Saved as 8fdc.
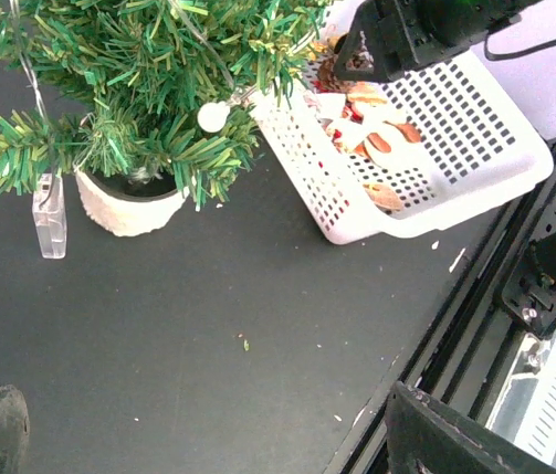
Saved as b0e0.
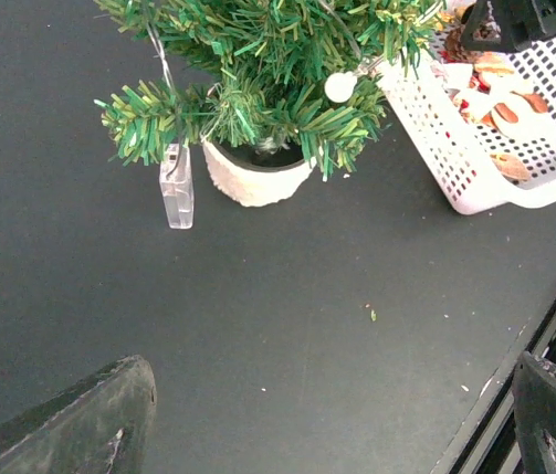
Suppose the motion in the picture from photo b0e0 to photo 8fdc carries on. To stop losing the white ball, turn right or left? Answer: left
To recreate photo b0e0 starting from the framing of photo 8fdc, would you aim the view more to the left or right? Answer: left
